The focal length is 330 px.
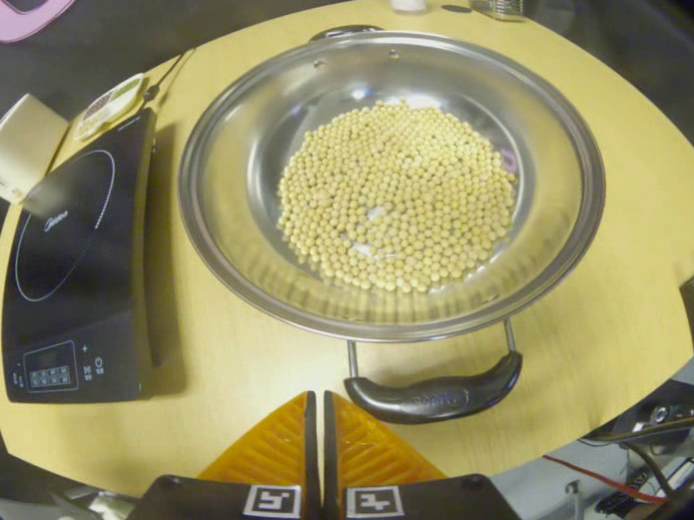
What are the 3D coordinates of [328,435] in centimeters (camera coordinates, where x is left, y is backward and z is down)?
(0.6, -9.9, 7.2)

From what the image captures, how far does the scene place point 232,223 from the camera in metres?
0.203

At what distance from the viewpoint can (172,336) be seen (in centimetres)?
23.5

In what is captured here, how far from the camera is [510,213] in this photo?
22.1 cm

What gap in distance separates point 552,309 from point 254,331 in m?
0.218

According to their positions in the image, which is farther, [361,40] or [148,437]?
[361,40]

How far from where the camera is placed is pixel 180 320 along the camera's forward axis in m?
0.238

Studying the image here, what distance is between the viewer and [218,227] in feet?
0.599

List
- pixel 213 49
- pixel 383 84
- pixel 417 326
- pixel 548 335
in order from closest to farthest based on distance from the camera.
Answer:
pixel 417 326 → pixel 548 335 → pixel 383 84 → pixel 213 49

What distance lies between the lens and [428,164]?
247 millimetres

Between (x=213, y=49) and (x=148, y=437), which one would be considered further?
(x=213, y=49)

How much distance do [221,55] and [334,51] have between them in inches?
12.92

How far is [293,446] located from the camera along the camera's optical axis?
91mm

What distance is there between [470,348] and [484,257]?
7.3 centimetres

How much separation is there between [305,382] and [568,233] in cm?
20.3

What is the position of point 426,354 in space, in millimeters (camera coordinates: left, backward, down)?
(-54, -201, 71)

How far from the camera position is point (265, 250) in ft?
0.714

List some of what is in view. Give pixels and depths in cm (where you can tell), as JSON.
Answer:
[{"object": "desk", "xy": [639, 203]}, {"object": "cooktop", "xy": [80, 272], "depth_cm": 20.0}]
